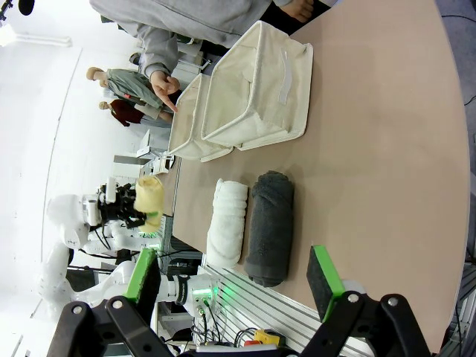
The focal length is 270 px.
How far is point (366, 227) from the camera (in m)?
0.355
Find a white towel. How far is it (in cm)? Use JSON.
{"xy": [229, 222], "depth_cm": 62.6}
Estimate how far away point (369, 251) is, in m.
0.343
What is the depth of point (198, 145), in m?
0.768
